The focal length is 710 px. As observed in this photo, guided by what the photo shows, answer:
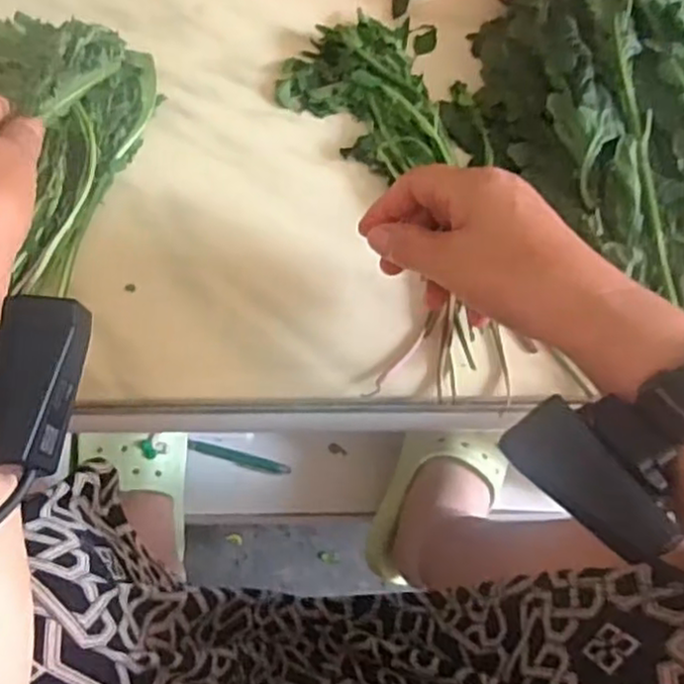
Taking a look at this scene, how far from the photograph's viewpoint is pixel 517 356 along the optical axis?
1.471 feet

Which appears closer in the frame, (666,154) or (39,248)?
(39,248)

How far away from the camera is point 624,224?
45.7 cm

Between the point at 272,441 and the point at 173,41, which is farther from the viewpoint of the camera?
the point at 272,441

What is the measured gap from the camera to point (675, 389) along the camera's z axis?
0.986ft

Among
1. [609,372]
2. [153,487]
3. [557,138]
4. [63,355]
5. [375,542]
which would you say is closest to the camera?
[63,355]

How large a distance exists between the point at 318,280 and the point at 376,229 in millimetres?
72

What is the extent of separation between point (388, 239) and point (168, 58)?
254mm

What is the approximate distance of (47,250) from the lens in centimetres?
42.3

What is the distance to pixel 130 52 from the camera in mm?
495

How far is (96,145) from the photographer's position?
1.478 feet

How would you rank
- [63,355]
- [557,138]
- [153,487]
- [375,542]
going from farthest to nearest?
1. [375,542]
2. [153,487]
3. [557,138]
4. [63,355]

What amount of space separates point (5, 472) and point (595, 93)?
0.423 metres

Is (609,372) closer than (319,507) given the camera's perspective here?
Yes

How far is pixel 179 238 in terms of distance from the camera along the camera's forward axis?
45.7cm

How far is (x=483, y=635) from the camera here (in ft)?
1.373

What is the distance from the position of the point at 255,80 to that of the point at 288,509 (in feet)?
1.467

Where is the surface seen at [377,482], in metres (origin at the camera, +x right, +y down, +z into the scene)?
(0.033, 0.149, 0.772)

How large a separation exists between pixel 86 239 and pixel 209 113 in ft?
0.449

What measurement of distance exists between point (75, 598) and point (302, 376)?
0.185m

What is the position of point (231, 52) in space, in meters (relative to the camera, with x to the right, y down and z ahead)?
(-0.086, -0.220, 0.529)

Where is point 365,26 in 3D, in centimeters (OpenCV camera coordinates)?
(1.5, -23.9, 53.9)

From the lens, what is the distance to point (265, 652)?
1.537 ft
